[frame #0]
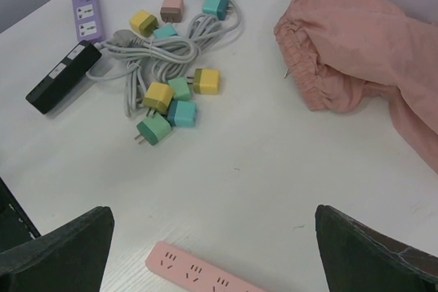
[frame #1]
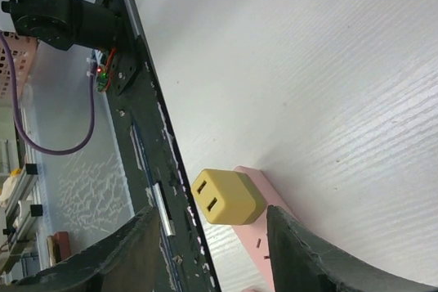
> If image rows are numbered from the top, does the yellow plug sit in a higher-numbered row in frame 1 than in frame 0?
yes
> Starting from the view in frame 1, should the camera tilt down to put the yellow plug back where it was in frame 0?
yes
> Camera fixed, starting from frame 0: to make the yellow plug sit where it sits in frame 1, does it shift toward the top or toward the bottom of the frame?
toward the bottom
